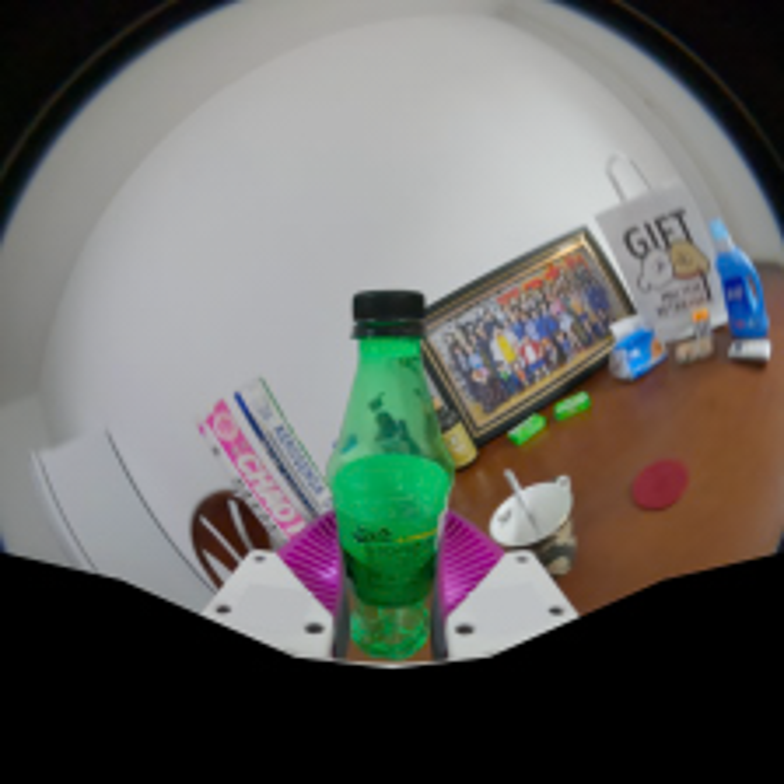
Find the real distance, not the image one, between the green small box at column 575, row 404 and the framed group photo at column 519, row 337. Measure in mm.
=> about 219 mm
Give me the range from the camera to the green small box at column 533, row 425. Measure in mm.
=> about 607 mm
